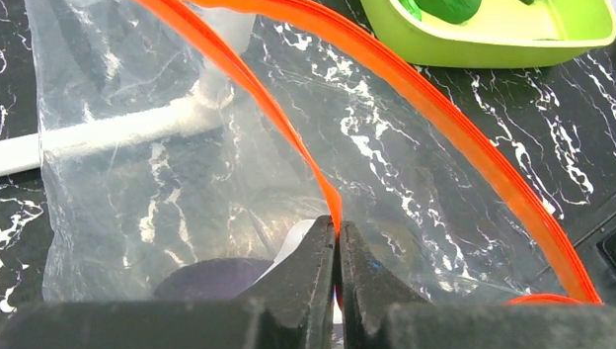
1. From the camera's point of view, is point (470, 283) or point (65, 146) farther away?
point (470, 283)
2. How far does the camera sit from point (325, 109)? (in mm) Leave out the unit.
446
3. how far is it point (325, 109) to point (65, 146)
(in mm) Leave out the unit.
235
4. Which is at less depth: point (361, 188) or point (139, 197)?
point (139, 197)
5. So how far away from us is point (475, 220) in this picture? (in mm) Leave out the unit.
436
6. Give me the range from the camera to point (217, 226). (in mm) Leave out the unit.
372
